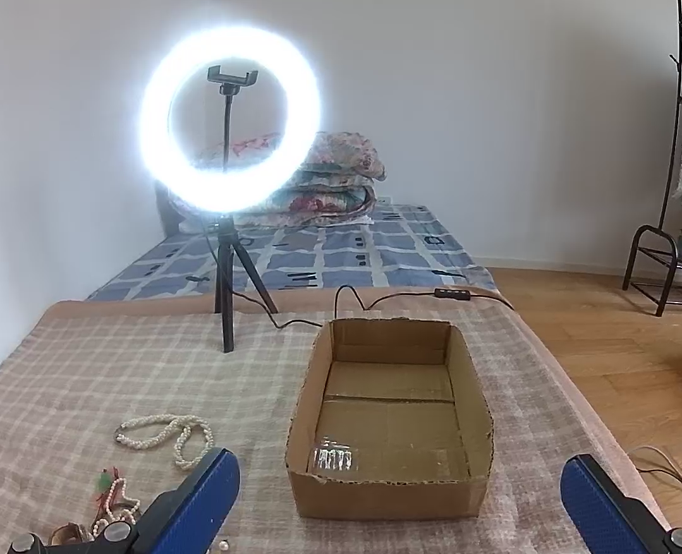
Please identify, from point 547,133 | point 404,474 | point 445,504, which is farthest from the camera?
point 547,133

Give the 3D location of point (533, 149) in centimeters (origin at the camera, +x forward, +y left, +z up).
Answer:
(166.7, -90.4, 65.7)

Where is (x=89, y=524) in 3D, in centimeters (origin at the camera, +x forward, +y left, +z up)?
(26.5, 26.0, -22.2)

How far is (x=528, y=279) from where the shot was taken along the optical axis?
5.703 ft

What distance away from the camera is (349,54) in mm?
1568

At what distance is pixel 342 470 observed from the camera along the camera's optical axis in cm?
33.6

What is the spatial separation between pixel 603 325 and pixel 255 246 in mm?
1324

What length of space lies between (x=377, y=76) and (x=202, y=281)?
1260 mm

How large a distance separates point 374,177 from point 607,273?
1.525 metres

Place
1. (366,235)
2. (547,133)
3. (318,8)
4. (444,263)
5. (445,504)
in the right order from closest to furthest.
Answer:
(445,504), (444,263), (366,235), (318,8), (547,133)

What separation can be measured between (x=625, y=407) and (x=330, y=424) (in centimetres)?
92.9

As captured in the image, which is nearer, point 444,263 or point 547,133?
point 444,263

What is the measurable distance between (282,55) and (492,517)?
0.584 m

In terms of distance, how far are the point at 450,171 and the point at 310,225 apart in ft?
2.609

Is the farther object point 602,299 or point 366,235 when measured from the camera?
point 602,299

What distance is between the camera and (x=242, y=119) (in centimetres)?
165.7

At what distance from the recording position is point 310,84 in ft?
1.583

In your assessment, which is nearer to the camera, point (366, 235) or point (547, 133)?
point (366, 235)

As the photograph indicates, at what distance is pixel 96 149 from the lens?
86.5cm

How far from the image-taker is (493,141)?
1.674 metres

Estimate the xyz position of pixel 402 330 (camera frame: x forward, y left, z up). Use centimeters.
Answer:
(49.6, -7.9, -6.8)

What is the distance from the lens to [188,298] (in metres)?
0.747

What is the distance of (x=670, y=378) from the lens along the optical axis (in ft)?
3.047
